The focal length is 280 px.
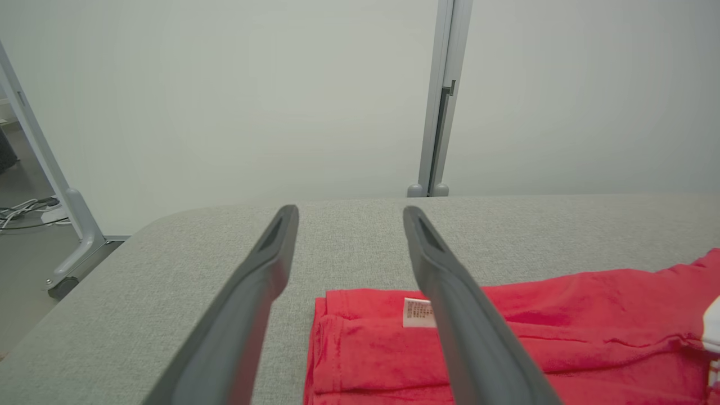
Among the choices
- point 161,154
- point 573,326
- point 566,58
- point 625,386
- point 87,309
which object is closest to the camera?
point 625,386

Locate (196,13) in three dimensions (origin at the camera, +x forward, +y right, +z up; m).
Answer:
(0.559, -0.340, 0.378)

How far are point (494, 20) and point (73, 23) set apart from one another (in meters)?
0.907

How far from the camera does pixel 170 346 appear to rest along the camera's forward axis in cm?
22.1

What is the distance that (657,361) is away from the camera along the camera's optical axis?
0.620ft

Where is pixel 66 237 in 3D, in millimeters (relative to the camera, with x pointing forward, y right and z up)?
(881, -988, -146)

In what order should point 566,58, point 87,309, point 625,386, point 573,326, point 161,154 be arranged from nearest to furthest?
point 625,386 < point 573,326 < point 87,309 < point 566,58 < point 161,154

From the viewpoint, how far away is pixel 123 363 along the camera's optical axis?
0.686 ft

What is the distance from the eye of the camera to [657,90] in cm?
61.1

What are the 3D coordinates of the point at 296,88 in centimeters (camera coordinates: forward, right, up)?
(63.2, -14.5, 24.4)

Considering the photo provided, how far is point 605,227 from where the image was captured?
13.62 inches

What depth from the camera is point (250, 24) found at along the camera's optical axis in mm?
569

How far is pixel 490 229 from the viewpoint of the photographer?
0.349 meters

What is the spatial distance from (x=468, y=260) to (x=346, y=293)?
0.140 m

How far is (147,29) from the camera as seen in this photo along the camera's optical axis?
1.878ft

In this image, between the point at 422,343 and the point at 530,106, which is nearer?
the point at 422,343

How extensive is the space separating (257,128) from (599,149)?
2.852 feet

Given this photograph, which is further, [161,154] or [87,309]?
[161,154]

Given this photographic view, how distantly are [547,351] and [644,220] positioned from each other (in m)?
0.328

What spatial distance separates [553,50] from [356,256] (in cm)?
63.1

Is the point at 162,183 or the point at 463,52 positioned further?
the point at 162,183

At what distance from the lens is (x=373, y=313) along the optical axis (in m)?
0.222
